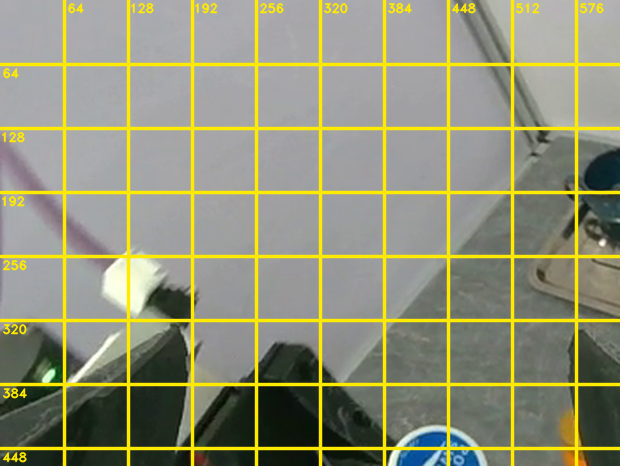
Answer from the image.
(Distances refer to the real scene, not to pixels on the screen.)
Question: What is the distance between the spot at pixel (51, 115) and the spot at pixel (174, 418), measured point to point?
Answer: 65.8 cm

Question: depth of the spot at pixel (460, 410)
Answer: 77.8 cm

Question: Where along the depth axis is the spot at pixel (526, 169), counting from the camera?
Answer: 99.8 cm

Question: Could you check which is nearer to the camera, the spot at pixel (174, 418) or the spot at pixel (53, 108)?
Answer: the spot at pixel (174, 418)

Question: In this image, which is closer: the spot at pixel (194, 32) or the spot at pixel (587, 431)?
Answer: the spot at pixel (587, 431)

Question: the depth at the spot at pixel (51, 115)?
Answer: 73.8 cm

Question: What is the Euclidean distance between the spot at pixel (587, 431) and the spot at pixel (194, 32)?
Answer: 73.2 cm

